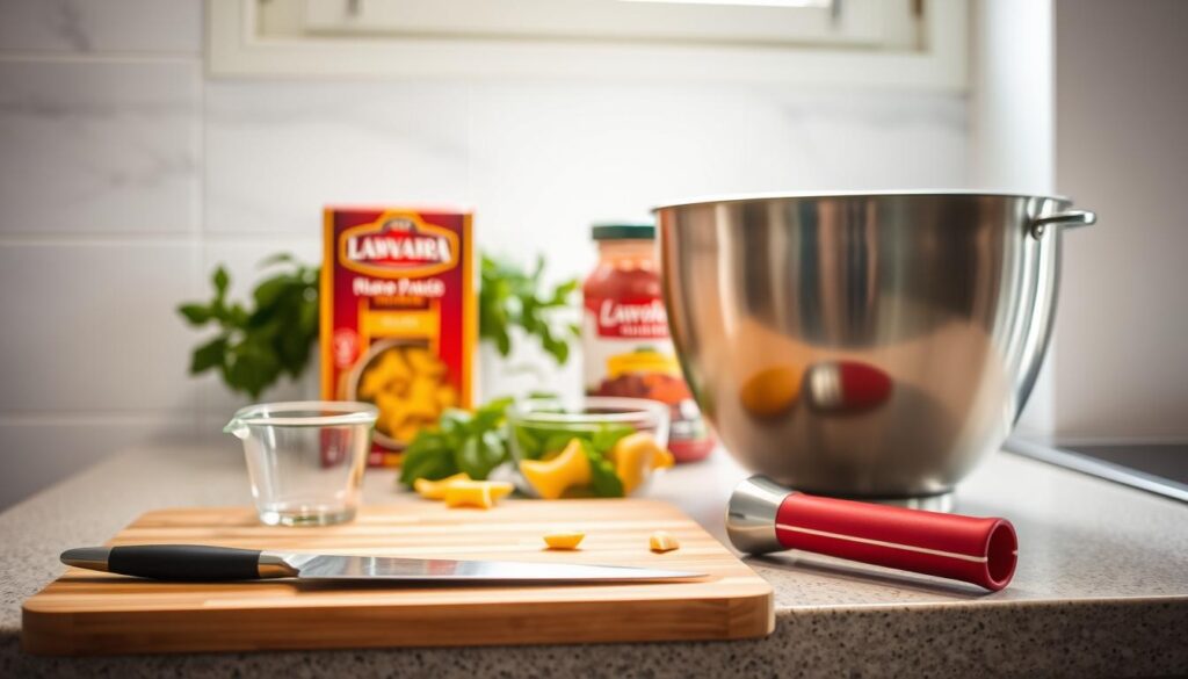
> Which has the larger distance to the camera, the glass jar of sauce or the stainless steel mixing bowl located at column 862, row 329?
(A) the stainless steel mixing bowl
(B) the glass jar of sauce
(B) the glass jar of sauce
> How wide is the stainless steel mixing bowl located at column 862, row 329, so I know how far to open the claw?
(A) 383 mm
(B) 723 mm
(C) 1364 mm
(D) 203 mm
(D) 203 mm
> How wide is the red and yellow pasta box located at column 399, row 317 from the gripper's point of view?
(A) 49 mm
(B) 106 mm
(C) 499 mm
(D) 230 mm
(B) 106 mm
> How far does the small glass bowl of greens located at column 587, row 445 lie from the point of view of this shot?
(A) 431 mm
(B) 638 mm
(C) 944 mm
(C) 944 mm
